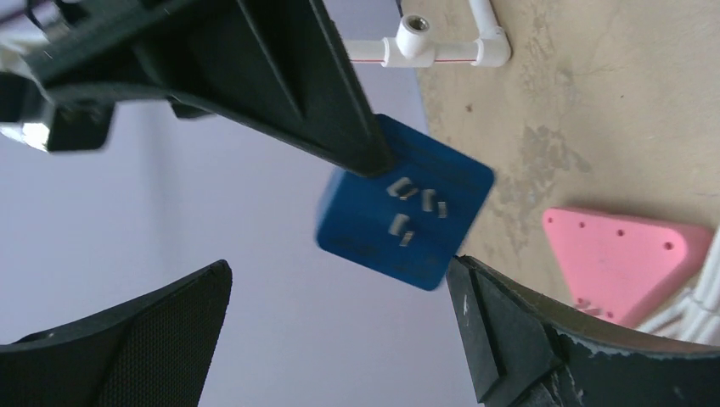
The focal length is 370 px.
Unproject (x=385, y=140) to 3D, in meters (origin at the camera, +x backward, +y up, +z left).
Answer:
(-0.136, 0.025, -0.007)

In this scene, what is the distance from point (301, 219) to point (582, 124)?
47.6cm

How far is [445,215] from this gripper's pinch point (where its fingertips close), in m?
0.045

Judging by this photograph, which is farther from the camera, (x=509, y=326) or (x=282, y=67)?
(x=282, y=67)

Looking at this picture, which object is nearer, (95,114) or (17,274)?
(95,114)

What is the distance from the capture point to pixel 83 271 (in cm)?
58.8

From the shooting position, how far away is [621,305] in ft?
1.023

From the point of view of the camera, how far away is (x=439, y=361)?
2.143 feet

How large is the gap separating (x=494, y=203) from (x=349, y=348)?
34.7 cm

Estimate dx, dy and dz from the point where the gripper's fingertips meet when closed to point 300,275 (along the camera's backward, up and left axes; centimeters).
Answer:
(-50.6, -10.0, 11.0)

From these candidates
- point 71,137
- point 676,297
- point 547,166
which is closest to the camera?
point 71,137

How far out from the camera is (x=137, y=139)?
669 millimetres

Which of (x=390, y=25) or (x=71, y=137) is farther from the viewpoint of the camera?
(x=390, y=25)

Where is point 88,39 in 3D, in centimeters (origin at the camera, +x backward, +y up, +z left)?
(-11.7, 5.4, 9.0)

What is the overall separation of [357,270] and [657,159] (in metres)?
0.482

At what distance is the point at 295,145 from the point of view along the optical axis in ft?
0.449

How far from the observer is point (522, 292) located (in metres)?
0.109

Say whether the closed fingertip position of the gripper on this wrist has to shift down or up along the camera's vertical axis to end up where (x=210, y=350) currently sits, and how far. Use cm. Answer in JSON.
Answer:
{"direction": "down", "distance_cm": 2.6}

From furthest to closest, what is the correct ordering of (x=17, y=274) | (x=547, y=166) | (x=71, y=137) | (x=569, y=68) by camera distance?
(x=17, y=274) → (x=547, y=166) → (x=569, y=68) → (x=71, y=137)

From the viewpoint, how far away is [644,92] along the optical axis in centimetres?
31.3

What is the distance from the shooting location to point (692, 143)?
0.280 m

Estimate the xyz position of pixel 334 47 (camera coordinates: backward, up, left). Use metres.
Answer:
(-0.123, 0.054, 0.010)

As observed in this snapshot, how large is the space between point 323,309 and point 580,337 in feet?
1.979

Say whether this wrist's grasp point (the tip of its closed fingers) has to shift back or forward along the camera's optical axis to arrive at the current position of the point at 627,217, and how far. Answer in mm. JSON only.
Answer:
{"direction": "forward", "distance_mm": 166}

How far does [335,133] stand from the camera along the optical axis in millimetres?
133

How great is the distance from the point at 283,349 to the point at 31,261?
0.426 metres

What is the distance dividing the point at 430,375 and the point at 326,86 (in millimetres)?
631
